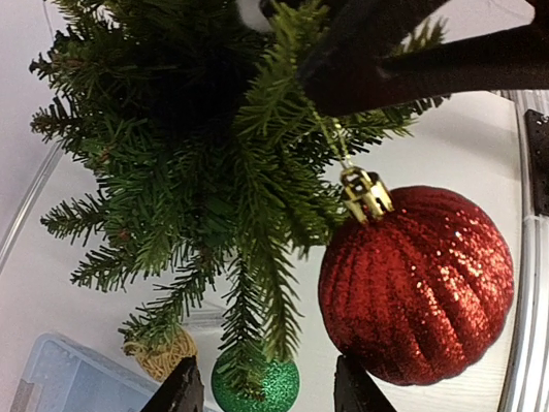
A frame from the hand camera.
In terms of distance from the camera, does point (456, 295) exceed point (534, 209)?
No.

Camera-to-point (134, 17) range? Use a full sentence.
In camera coordinates, point (134, 17) has a depth of 0.111 m.

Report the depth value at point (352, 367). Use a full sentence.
In this image, the depth of point (352, 367) is roughly 0.085 m.

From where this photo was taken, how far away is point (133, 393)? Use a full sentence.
Point (133, 393) is at a depth of 0.348 m.

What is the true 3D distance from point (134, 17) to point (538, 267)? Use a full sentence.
The estimated distance from point (538, 267) to point (134, 17) is 0.522 m.

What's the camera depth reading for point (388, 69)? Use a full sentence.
The distance between the lens and point (388, 69) is 0.065 m.

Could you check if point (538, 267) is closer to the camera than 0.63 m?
Yes.

